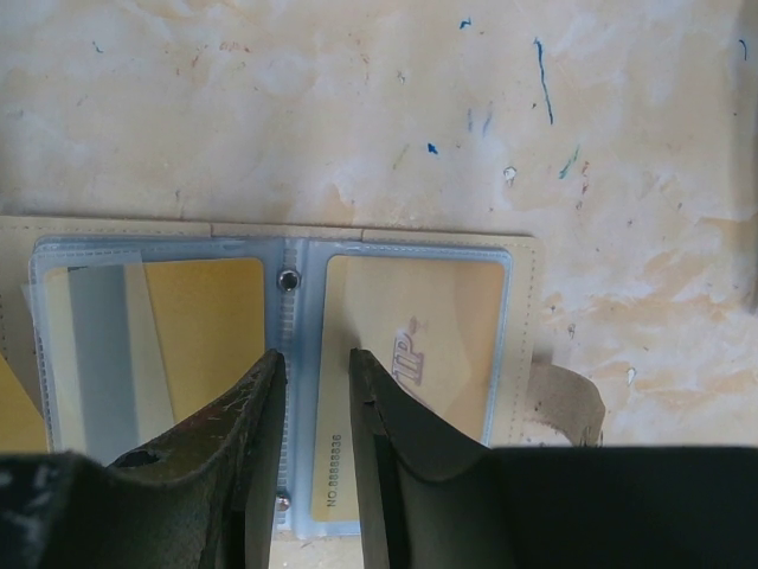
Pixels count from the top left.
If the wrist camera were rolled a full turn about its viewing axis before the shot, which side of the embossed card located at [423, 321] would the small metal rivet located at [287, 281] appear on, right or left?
Left
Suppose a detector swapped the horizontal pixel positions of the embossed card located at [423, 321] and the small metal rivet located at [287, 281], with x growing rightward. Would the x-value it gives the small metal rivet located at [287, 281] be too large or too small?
Too large
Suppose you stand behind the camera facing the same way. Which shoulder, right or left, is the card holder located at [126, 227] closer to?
Left
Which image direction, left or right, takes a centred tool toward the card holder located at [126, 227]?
Left
